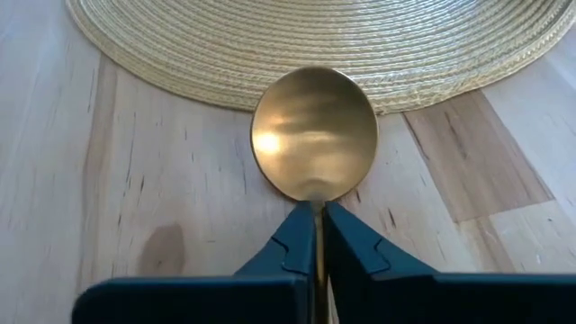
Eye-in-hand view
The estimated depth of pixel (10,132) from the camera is 119 millimetres.
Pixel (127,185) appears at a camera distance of 109 millimetres.
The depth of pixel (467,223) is 103 millimetres.
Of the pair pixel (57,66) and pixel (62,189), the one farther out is pixel (57,66).
